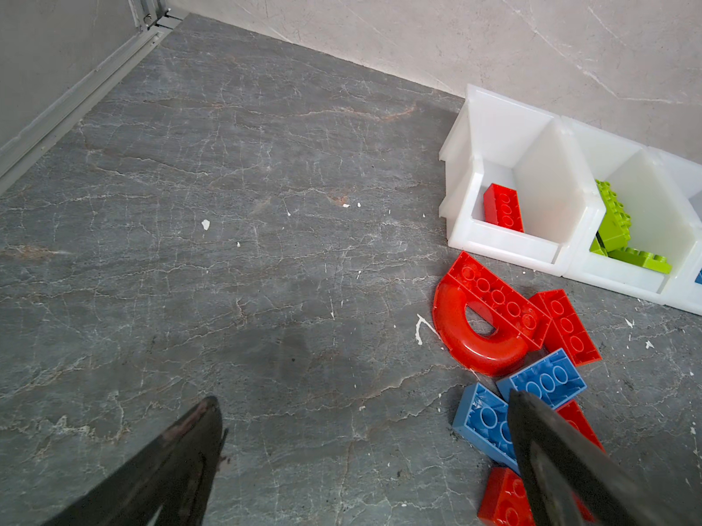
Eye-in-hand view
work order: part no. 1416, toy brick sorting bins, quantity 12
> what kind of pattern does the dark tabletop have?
marble-like veins and cracks
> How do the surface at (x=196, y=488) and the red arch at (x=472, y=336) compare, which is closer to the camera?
The surface at (x=196, y=488).
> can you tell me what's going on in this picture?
a gripper is over a dark grey surface with a small pile of red and blue toy bricks, next to white bins holding some red and green ones.
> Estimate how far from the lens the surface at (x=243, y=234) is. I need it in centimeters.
26.9 cm.
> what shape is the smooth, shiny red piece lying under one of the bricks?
curved, like a ring or arch
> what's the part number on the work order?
1416
